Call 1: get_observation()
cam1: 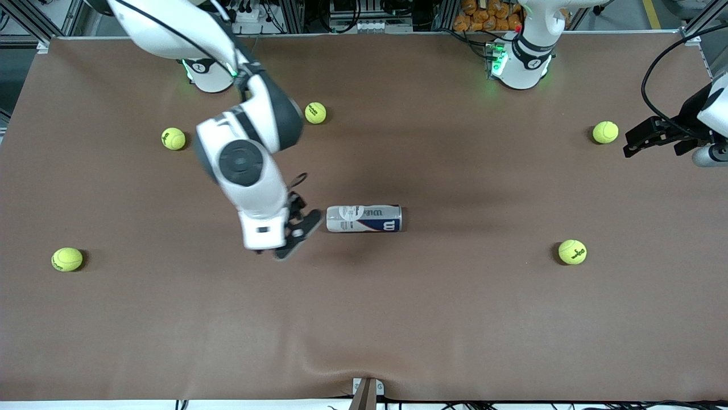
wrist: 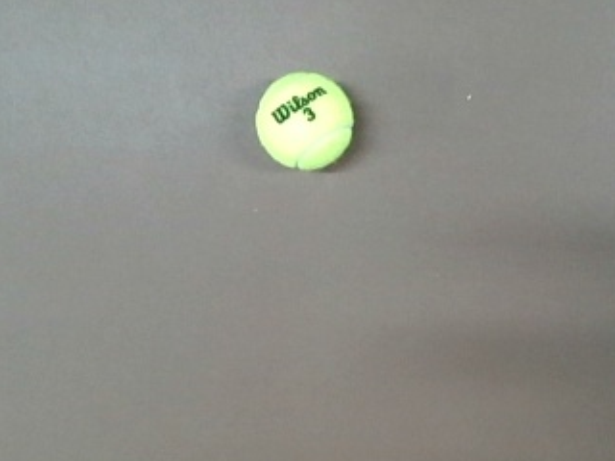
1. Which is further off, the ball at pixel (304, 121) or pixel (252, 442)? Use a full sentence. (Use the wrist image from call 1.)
Between the ball at pixel (304, 121) and pixel (252, 442), the greater distance from the camera belongs to pixel (252, 442).
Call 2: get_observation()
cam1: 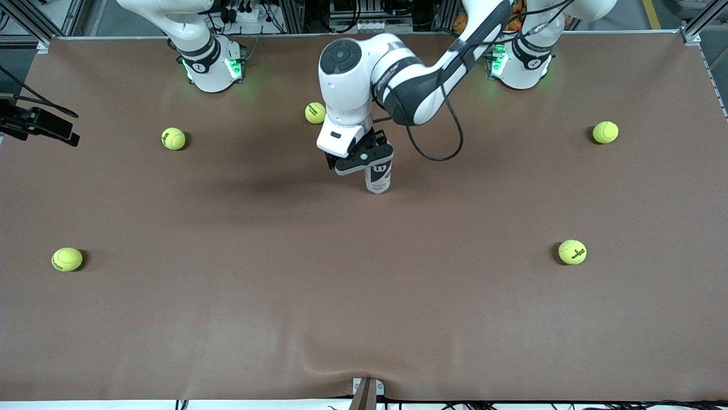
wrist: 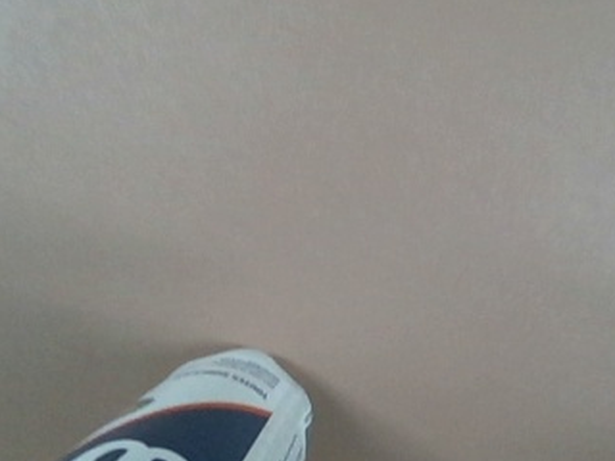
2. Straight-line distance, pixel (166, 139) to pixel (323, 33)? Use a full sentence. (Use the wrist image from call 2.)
The estimated distance from pixel (323, 33) to pixel (166, 139) is 93 millimeters.
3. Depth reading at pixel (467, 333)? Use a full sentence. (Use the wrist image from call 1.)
The camera sees pixel (467, 333) at a depth of 581 millimeters.
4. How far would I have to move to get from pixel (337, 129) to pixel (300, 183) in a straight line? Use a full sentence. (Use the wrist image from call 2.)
Pixel (300, 183) lies at a distance from pixel (337, 129) of about 32 millimeters.
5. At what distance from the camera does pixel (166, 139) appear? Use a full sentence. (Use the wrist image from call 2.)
The camera is separated from pixel (166, 139) by 379 millimeters.
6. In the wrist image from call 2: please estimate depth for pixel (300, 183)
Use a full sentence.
Pixel (300, 183) sits 372 millimeters from the camera.
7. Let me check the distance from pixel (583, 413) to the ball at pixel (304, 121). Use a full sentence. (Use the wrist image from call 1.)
Pixel (583, 413) and the ball at pixel (304, 121) are 322 millimeters apart.
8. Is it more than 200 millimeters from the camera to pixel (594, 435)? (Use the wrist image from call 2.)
yes
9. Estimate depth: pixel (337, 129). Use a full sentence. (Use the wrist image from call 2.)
In camera coordinates, pixel (337, 129) has a depth of 370 millimeters.
